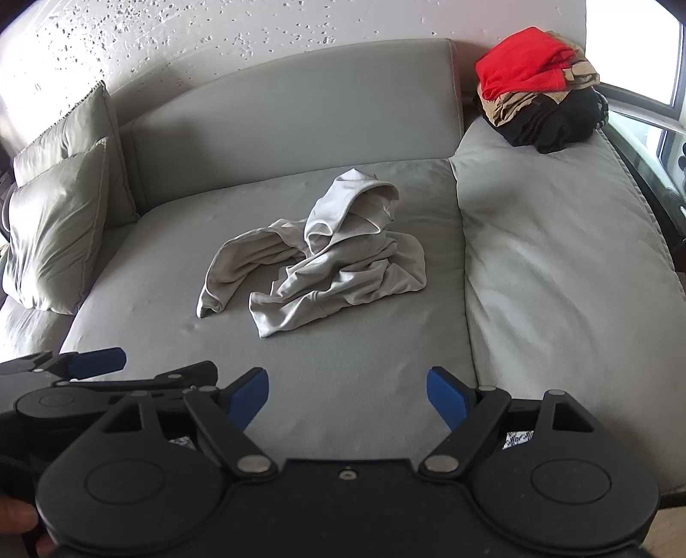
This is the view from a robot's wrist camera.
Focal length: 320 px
Q1. Depth to the point at x=422, y=33, please.
[1] 22 cm
[2] 54 cm
[3] 34 cm
[4] 14 cm
A1. 2

Q2. Depth to the side cushion near x=558, y=258, please.
[1] 33 cm
[2] 21 cm
A2. 1

Q3. Depth to the point at x=105, y=109, please.
[1] 61 cm
[2] 33 cm
[3] 10 cm
[4] 18 cm
A3. 1

Q4. Depth to the point at x=314, y=77, please.
[1] 57 cm
[2] 89 cm
A4. 1

Q5. Depth to the point at x=413, y=164, please.
[1] 107 cm
[2] 59 cm
[3] 193 cm
A5. 2

Q6. Depth to the point at x=198, y=255, please.
[1] 34 cm
[2] 21 cm
[3] 56 cm
A6. 3

